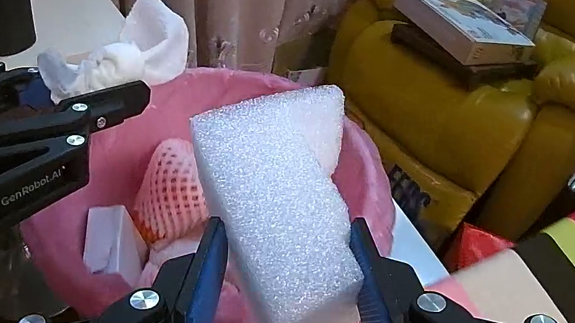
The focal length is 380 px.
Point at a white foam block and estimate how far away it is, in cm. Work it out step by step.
Location: (282, 209)
Endpoints: (229, 243), (348, 226)
Size in pixels = √((348 − 229)² + (243 − 226)²) = 120 px
Actual size ≈ 3.4 cm
Depth = focal length × actual size ÷ size in pixels = 380 × 3.4 ÷ 120 = 10.8 cm
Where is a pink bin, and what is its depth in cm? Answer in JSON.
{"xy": [120, 150], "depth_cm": 32.2}
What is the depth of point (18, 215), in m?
0.106
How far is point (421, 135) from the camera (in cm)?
94.2
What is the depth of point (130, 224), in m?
0.312
